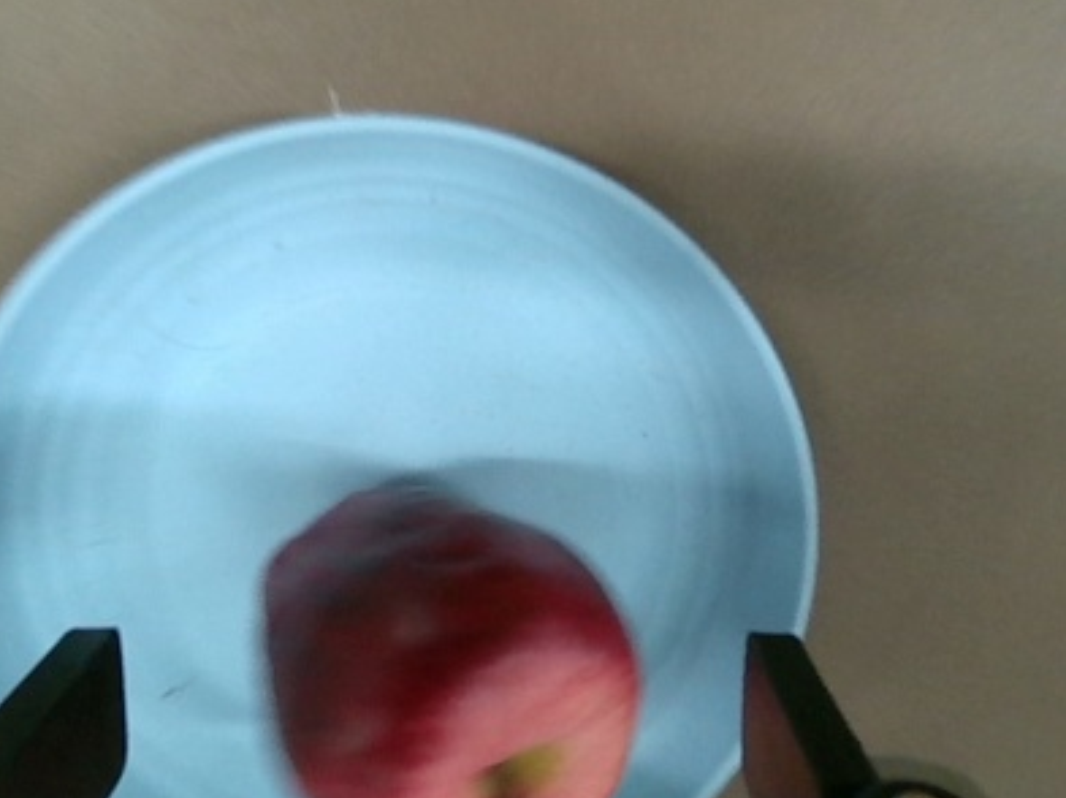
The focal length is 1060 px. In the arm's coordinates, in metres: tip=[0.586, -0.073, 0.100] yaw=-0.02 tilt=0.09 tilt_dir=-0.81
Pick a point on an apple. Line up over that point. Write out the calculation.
Apple: at (451, 652)
Where the gripper would land: (433, 591)
Offset right in the picture ~ 0.003 m
Offset up in the picture ~ -0.008 m
Picture right, in the arm's axes = (cos(yaw), sin(yaw)) = (cos(-0.02), sin(-0.02)) = (1.000, -0.020)
Picture up, in the arm's axes = (-sin(yaw), cos(yaw)) = (0.020, 1.000)
Move = offset right * picture right + offset up * picture up = 0.003 * (1.000, -0.020) + (-0.008) * (0.020, 1.000) = (0.003, -0.008) m
Goal = tip + move = (0.586, -0.073) + (0.003, -0.008) = (0.589, -0.081) m
Distance to move = sqrt(0.003**2 + (-0.008)**2) = 0.009 m
Lined up before the move (within 0.02 m)? 0.009 < 0.02, so yes
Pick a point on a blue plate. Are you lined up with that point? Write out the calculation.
Blue plate: at (313, 310)
Where the gripper would land: (433, 591)
Offset right in the picture ~ -0.027 m
Offset up in the picture ~ 0.046 m
Picture right, in the arm's axes = (cos(yaw), sin(yaw)) = (cos(-0.02), sin(-0.02)) = (1.000, -0.020)
Picture up, in the arm's axes = (-sin(yaw), cos(yaw)) = (0.020, 1.000)
Move = offset right * picture right + offset up * picture up = -0.027 * (1.000, -0.020) + 0.046 * (0.020, 1.000) = (-0.026, 0.047) m
Goal = tip + move = (0.586, -0.073) + (-0.026, 0.047) = (0.560, -0.026) m
Distance to move = sqrt((-0.026)**2 + 0.047**2) = 0.054 m
Lined up (within 0.02 m)? 0.054 >= 0.02, so no
